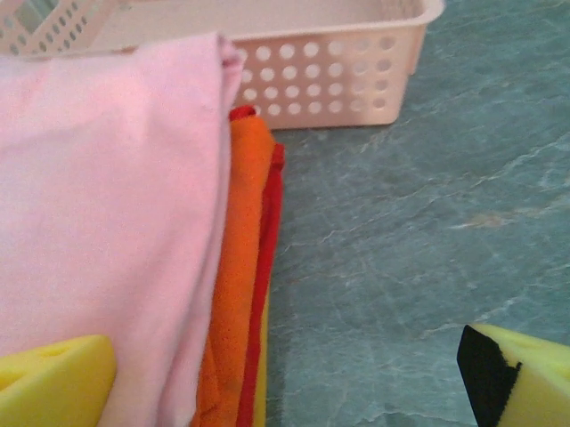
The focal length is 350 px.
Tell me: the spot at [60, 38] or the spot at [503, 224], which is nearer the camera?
spot at [503, 224]

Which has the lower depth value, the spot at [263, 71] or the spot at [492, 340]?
spot at [492, 340]

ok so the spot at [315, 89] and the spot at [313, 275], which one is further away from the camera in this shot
spot at [315, 89]

